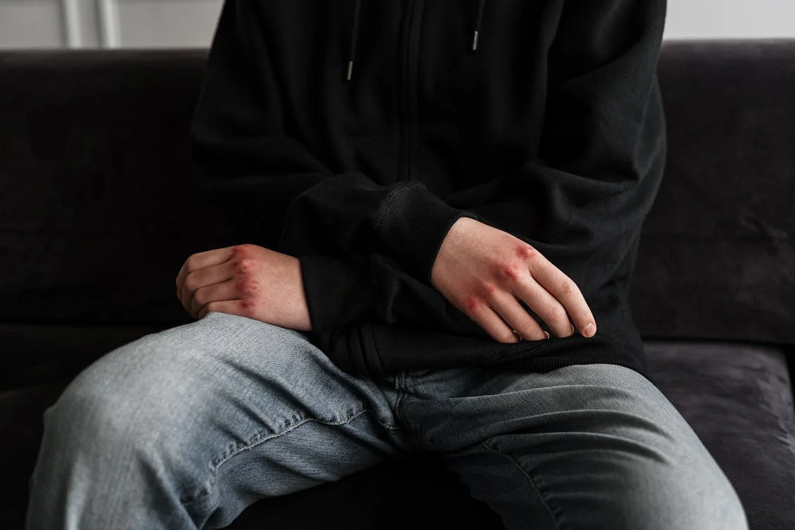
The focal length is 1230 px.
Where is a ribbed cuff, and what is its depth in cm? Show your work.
Position in the image: (415, 227)
Edges: (411, 273), (420, 183)
Size in the image = √((420 − 411)² + (273 − 183)²) = 90 px
Actual size ≈ 9.0 cm
Depth = focal length × actual size / size in the image = 1230 × 9.0 / 90 = 123.0 cm
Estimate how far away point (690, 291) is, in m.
1.577
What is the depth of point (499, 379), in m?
1.207
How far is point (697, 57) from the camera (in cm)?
154.4
